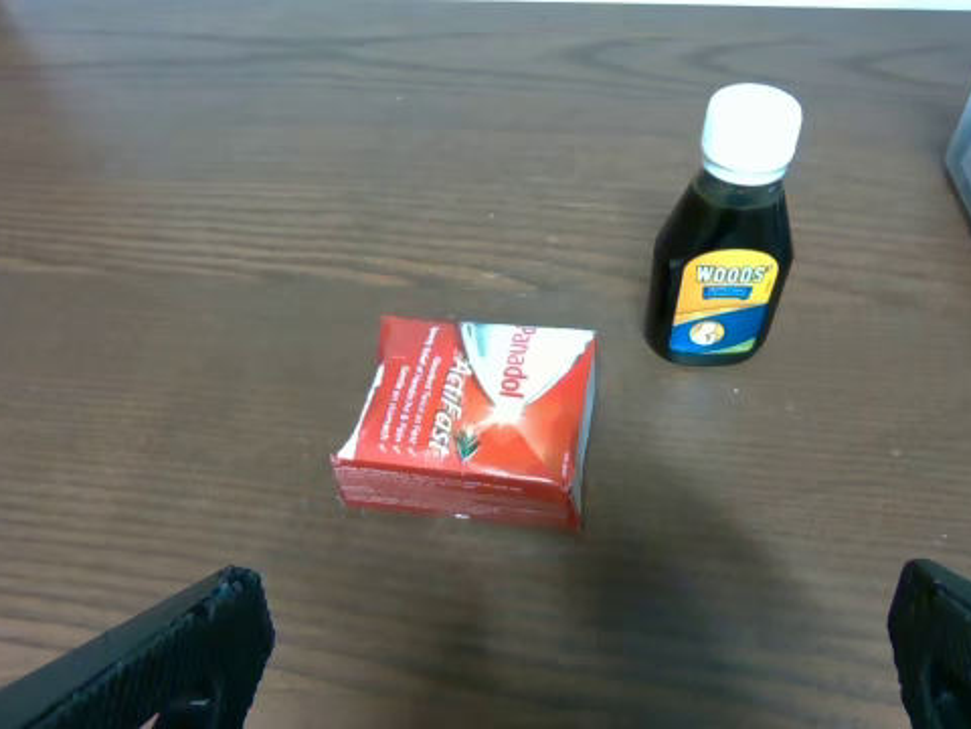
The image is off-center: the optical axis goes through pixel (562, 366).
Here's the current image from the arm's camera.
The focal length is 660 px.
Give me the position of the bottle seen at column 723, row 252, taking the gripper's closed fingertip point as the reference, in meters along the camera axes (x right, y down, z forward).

(0.058, -0.074, 0.139)

